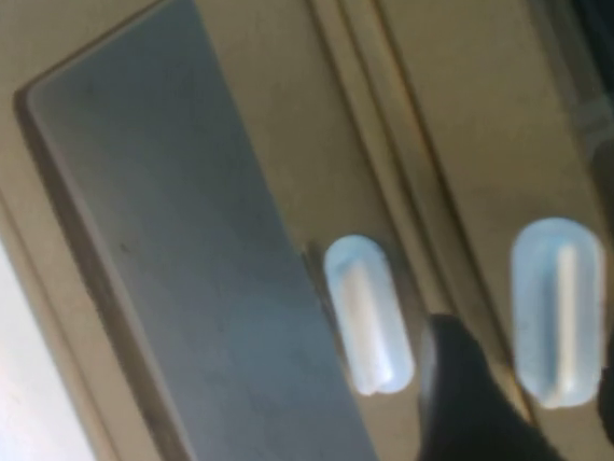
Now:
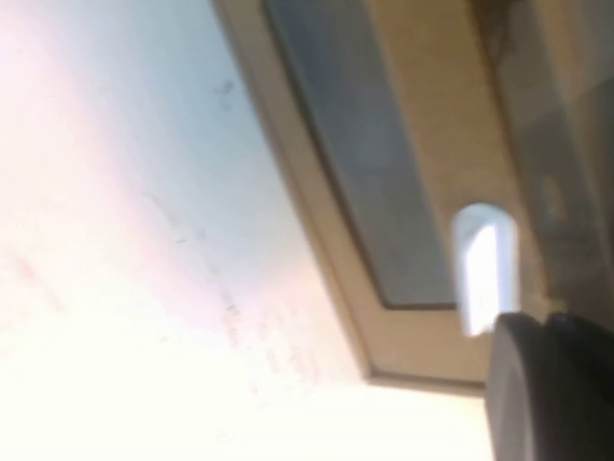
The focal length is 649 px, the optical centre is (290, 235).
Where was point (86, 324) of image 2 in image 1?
out of view
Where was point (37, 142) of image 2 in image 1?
out of view
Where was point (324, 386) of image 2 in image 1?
out of view
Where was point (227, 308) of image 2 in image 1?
out of view
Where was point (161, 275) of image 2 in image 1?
out of view
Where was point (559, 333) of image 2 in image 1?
on the gripper
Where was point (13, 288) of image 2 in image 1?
out of view
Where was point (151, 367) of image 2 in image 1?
out of view
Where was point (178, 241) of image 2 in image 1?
out of view
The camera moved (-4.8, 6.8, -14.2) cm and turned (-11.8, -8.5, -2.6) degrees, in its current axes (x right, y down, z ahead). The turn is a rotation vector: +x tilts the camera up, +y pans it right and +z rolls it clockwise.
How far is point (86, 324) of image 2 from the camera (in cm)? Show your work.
Match in image 1: out of view, so can't triangulate
Depth by eye ≈ 27.9 cm
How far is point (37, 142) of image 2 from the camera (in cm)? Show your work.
Match in image 1: out of view, so can't triangulate
Depth by eye ≈ 27.1 cm
